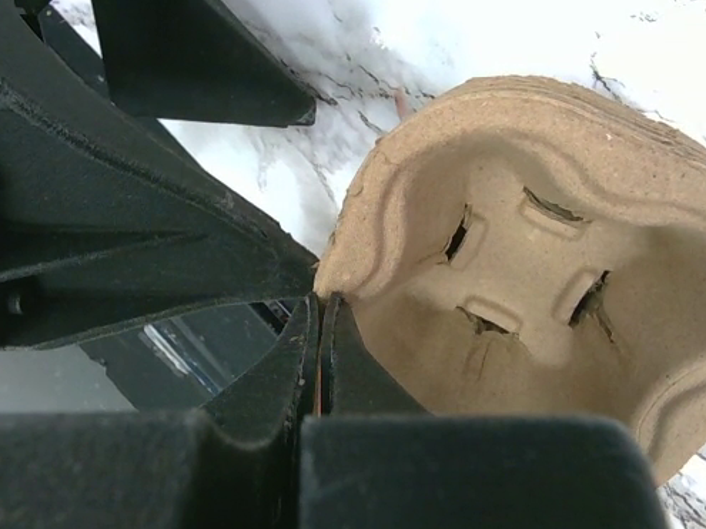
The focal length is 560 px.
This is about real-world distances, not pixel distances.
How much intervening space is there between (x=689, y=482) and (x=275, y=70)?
0.229 metres

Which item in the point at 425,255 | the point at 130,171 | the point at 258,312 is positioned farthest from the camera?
the point at 258,312

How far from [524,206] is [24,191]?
0.133 m

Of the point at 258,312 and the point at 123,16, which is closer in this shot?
the point at 123,16

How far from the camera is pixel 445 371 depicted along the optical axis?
0.177 m

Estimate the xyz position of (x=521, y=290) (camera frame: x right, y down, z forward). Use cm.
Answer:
(5.4, 0.8, 18.1)

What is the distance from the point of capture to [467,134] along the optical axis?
124mm

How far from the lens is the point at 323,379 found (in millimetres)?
95

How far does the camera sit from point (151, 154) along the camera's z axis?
0.116m

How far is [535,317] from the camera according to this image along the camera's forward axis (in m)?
0.182

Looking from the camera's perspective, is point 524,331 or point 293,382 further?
point 524,331

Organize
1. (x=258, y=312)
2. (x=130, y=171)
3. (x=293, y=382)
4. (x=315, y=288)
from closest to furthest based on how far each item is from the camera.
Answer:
(x=293, y=382) < (x=130, y=171) < (x=315, y=288) < (x=258, y=312)

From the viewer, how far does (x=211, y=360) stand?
0.310m

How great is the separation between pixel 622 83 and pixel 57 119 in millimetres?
170

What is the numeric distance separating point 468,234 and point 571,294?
0.037m

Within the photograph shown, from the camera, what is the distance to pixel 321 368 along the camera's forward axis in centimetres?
10.0

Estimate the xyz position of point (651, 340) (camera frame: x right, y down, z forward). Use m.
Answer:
(0.078, 0.020, 0.147)

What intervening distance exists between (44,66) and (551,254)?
0.472 ft

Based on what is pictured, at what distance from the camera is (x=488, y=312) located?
0.607 feet

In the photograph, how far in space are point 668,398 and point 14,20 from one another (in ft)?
0.530

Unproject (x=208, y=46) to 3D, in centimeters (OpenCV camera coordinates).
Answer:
(-5.1, -7.7, 19.3)

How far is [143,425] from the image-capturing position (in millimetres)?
35

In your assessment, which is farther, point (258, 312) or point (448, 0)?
point (258, 312)
